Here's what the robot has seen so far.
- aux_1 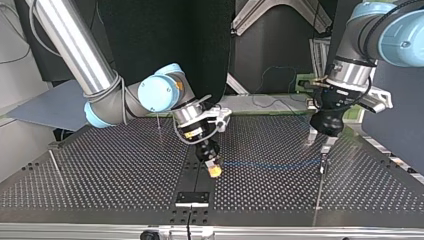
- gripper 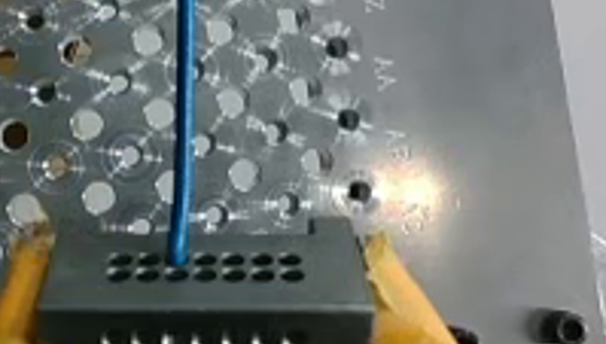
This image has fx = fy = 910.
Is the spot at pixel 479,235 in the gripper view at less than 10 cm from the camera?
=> No
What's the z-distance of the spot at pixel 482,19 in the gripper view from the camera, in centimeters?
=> About 26.2 cm from the camera.
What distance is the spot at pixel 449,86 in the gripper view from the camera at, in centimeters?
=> It's about 26.0 cm away.
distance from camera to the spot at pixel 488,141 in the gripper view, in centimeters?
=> 26.2 cm, roughly.
